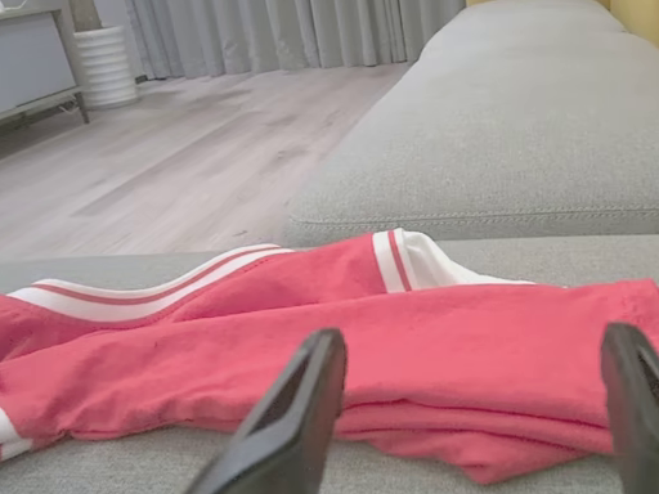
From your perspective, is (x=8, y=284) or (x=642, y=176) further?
(x=642, y=176)

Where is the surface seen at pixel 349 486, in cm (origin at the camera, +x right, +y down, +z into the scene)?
(0.7, 8.8, 23.1)

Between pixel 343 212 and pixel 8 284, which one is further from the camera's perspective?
pixel 343 212

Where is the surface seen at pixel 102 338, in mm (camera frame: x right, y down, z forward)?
(-102, 43, 315)

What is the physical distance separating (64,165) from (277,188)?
3.270 ft

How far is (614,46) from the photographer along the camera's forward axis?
1.15 m

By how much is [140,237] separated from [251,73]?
8.329 ft

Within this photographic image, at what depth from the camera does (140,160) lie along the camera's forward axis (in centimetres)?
240.7

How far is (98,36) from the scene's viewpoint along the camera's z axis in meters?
3.35

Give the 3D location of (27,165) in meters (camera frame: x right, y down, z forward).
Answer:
(-1.081, -0.291, 2.609)

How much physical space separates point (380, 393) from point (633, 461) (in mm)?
161

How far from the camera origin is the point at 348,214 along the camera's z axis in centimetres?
63.5

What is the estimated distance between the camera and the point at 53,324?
36.5cm

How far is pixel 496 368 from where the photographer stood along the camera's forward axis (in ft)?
0.78

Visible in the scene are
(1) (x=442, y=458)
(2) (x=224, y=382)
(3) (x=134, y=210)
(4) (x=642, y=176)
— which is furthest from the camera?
(3) (x=134, y=210)

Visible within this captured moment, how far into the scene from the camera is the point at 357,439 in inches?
9.78

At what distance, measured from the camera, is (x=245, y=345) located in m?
0.29

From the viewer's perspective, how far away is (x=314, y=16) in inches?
149.55

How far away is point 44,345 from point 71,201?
181.7 cm

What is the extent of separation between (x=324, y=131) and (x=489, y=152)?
178.9cm

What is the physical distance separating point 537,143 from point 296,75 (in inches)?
129.40

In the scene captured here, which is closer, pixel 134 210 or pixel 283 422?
pixel 283 422

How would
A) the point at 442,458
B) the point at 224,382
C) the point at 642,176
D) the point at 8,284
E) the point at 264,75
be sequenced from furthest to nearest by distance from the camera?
the point at 264,75 → the point at 642,176 → the point at 8,284 → the point at 224,382 → the point at 442,458
